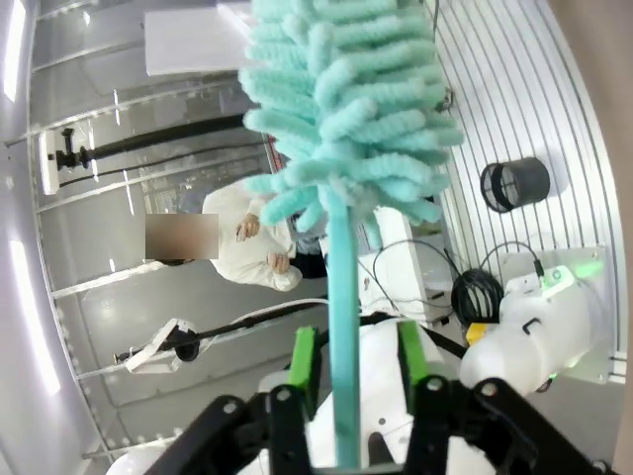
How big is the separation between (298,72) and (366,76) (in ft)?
0.081

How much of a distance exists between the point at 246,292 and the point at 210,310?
11.37 inches

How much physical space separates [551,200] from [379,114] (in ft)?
1.732

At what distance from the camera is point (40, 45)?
2064 mm

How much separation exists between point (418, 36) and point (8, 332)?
100.16 inches

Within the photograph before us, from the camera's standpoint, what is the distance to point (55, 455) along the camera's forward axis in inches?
66.68

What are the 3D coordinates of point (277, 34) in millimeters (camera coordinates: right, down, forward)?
(-12, -79, 117)

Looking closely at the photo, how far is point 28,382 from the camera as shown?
1.705 m

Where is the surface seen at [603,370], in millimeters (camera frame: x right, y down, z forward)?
(465, 194, 407)

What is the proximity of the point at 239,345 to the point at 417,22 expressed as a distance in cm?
258.7

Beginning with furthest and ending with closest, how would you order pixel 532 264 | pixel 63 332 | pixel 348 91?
pixel 63 332 → pixel 532 264 → pixel 348 91

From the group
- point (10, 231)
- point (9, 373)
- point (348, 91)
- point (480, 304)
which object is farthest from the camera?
point (10, 231)

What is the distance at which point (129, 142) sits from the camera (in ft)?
1.291

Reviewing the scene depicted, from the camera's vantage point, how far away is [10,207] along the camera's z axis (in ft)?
6.099

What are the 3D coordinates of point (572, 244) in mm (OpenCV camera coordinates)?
(411, -4, 459)

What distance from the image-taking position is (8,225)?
1.821 m

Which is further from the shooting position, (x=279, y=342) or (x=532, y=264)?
(x=279, y=342)

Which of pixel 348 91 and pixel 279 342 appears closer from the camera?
pixel 348 91

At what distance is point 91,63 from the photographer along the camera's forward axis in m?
2.238

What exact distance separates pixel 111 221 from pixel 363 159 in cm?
254.4

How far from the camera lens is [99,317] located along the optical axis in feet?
7.221

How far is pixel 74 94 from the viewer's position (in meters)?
2.197

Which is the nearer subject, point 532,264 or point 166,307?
point 532,264
